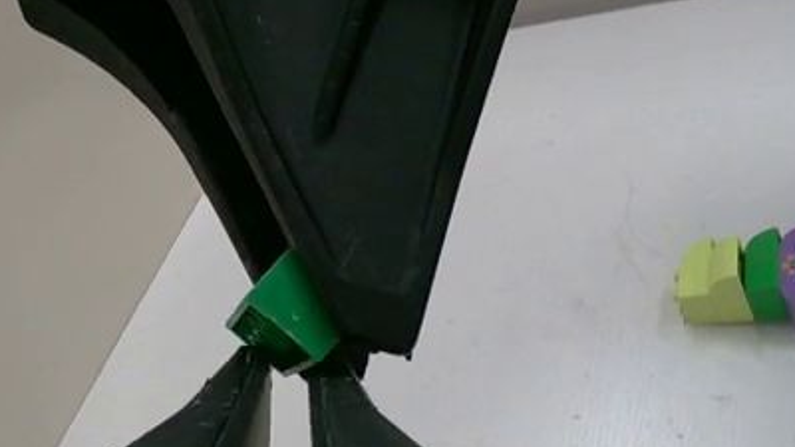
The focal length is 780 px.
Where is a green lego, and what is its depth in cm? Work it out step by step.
Position in the image: (285, 316)
Endpoints: (255, 284), (326, 355)
Apparent size = √((326 - 255)² + (355 - 284)²) = 100 px
True size ≈ 1.6 cm
Distance from the camera = focal length · true size / apparent size = 780 · 1.6 / 100 = 12.5 cm
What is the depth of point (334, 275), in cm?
11.9
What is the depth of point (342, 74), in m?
0.126
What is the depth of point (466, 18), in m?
0.132
